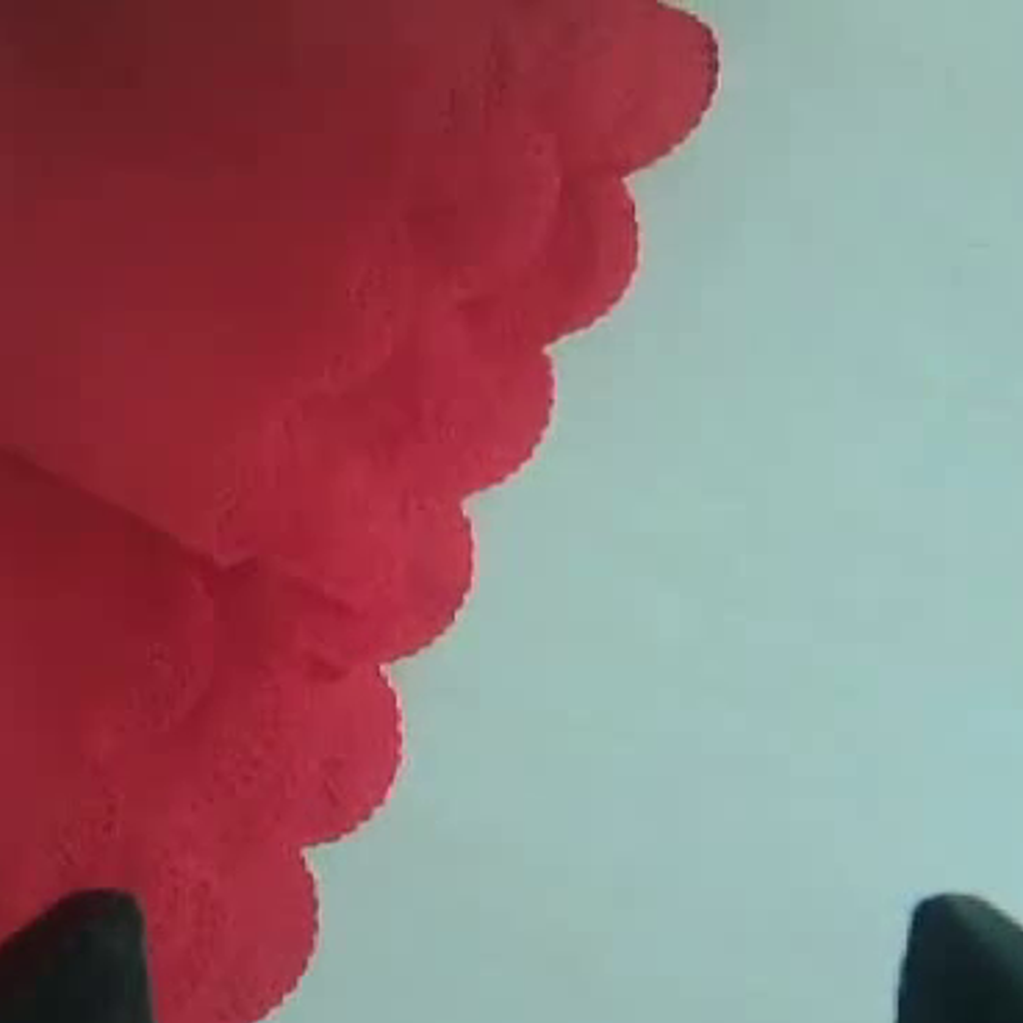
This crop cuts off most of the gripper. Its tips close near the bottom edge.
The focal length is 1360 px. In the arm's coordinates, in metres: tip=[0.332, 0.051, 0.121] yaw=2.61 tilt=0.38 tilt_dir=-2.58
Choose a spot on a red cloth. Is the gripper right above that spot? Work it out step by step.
Red cloth: pixel (54, 417)
Going straight down, the gripper lands at: (380, 781)
Error right in the picture ≈ -0.058 m
Error up in the picture ≈ 0.065 m
Picture right, in the arm's axes = (cos(yaw), sin(yaw)) = (cos(2.61), sin(2.61)) = (-0.862, 0.507)
Picture up, in the arm's axes = (-sin(yaw), cos(yaw)) = (-0.507, -0.862)
Move = error right × picture right + error up × picture up = -0.058 × (-0.862, 0.507) + 0.065 × (-0.507, -0.862) = (0.017, -0.085) m
Goal = tip + move = (0.332, 0.051) + (0.017, -0.085) = (0.349, -0.034) m
Length of the move = √(0.017² + (-0.085)²) = 0.087 m
Lined up (within 0.02 m)? 0.087 ≥ 0.02, so no
